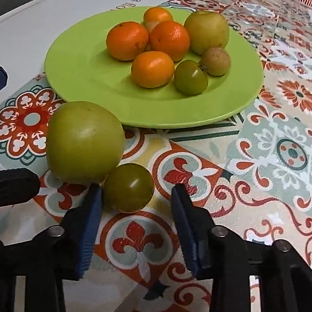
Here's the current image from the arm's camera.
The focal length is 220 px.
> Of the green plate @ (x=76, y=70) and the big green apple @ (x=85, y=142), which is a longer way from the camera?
The green plate lies farther out.
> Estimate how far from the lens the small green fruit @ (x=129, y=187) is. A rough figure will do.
It's 11 centimetres away.
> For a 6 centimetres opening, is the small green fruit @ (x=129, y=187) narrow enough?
Yes.
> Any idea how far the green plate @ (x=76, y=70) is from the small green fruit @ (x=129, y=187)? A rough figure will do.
That's roughly 13 centimetres.
